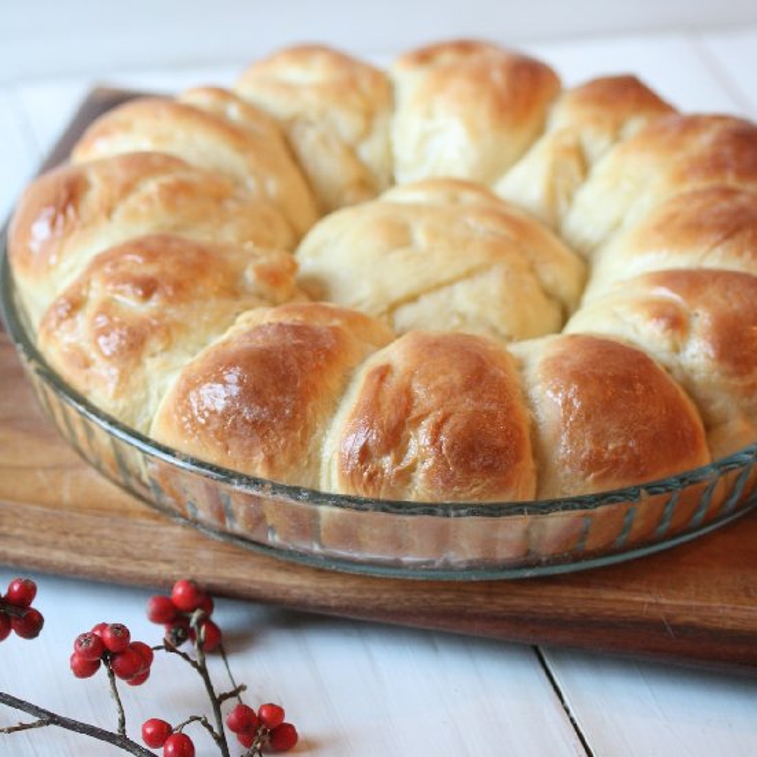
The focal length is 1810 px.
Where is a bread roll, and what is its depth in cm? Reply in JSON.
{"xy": [124, 214], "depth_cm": 58.4}
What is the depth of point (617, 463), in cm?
51.3
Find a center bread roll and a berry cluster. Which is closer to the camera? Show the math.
Center bread roll: at (442, 262), depth ≈ 58.0 cm
Berry cluster: at (112, 654), depth ≈ 50.1 cm
Depths: 50.1 < 58.0
Closer to the camera: berry cluster
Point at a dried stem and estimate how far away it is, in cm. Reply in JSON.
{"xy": [116, 699], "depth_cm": 49.1}
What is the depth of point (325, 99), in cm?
67.1
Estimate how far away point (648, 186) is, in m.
0.624
